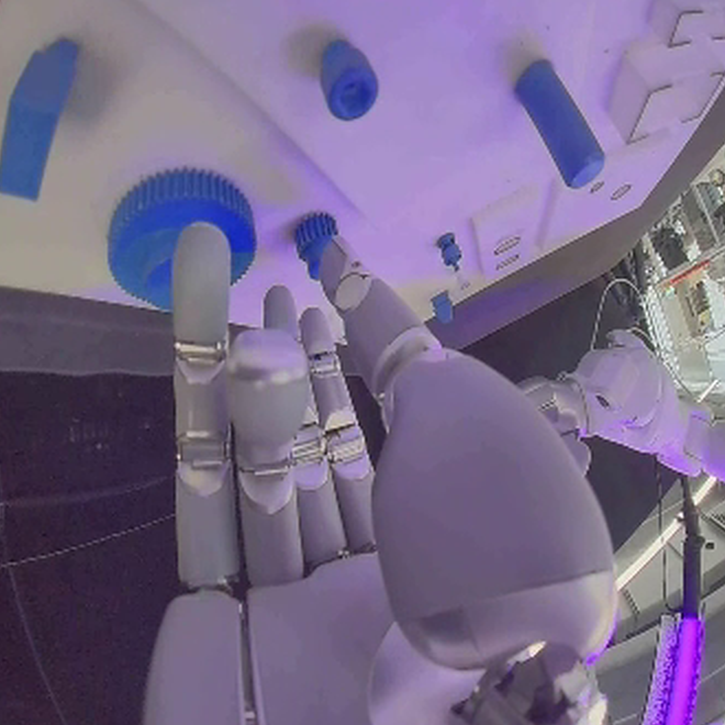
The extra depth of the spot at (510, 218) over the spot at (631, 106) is 0.099 m.
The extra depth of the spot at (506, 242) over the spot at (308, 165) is 0.111 m.
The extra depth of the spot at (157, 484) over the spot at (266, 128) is 0.517 m.
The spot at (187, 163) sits 0.086 m from the camera.
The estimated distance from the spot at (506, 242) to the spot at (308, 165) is 0.180 m.
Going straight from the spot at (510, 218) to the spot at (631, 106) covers 0.105 m.
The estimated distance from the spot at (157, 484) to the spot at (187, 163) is 0.737 m.
